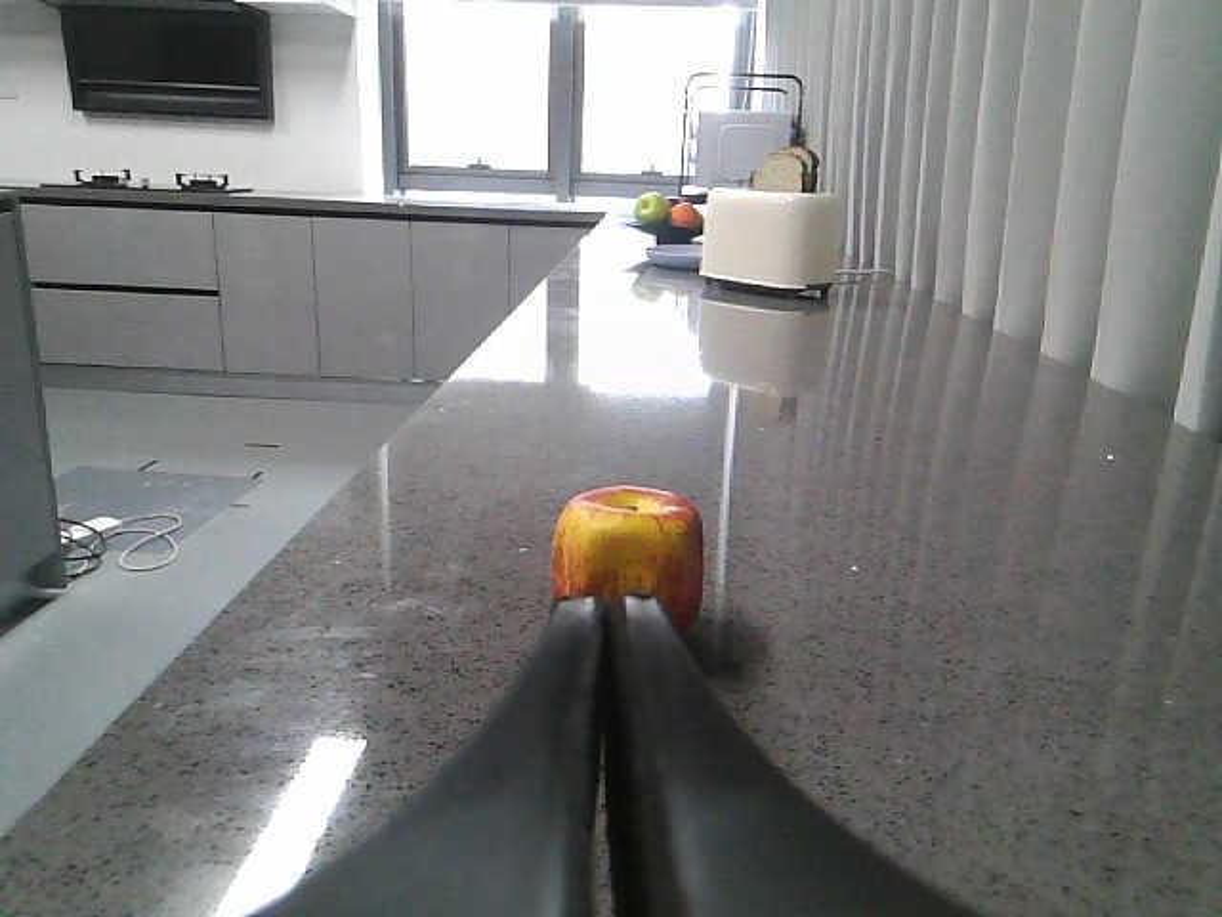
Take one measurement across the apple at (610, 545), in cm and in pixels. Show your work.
Actual size ≈ 6.5 cm
Edges: (555, 532), (703, 568)
Apparent size = √((703 - 555)² + (568 - 532)²) = 152 px
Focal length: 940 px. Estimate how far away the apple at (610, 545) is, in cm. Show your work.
Distance from the camera = focal length × actual size / apparent size = 940 × 6.5 / 152 = 40.2 cm
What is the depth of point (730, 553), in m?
0.51
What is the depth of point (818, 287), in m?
1.57
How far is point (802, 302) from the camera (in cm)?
149.9
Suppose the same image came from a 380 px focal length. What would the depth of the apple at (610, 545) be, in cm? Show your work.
Distance from the camera = focal length × actual size / apparent size = 380 × 6.5 / 152 = 16.2 cm
